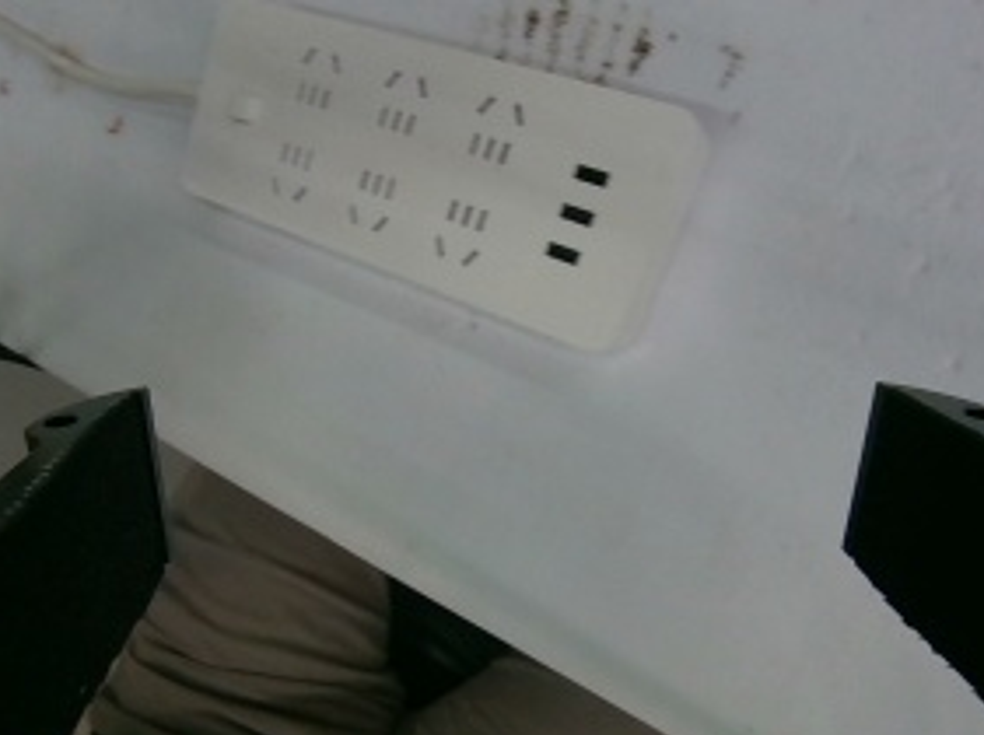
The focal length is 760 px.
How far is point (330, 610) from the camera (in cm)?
53.8
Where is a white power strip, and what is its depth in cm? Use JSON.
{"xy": [488, 176], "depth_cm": 28.0}
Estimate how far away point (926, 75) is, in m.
0.24
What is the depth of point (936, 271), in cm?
24.5
